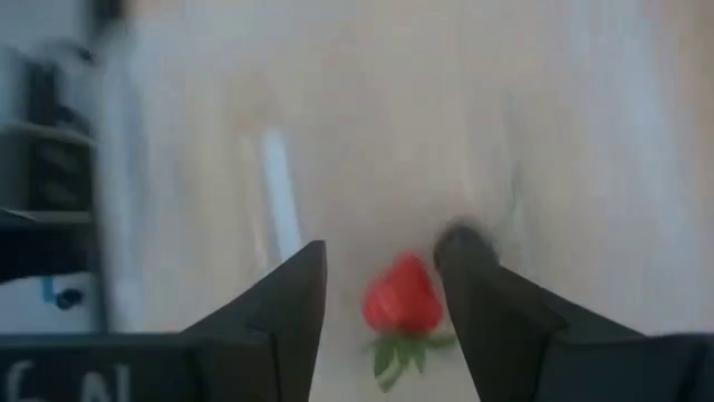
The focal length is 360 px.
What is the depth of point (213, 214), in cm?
19.6
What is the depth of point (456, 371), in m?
0.162
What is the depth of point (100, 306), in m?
0.209
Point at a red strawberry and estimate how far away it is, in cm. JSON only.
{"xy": [403, 310], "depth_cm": 14.0}
